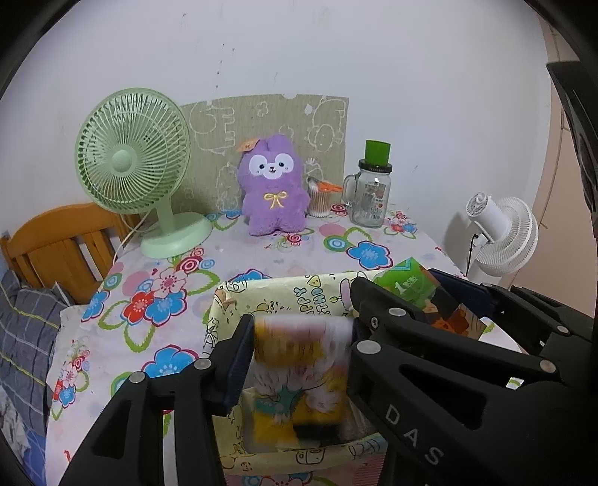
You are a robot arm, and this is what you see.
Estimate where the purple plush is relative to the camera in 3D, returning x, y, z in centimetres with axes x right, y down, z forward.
(-5.4, -14.2, 42.3)
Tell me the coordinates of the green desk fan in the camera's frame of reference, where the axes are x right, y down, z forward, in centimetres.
(-24.1, -13.8, 25.7)
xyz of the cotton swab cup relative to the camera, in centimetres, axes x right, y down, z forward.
(4.5, -13.9, 49.4)
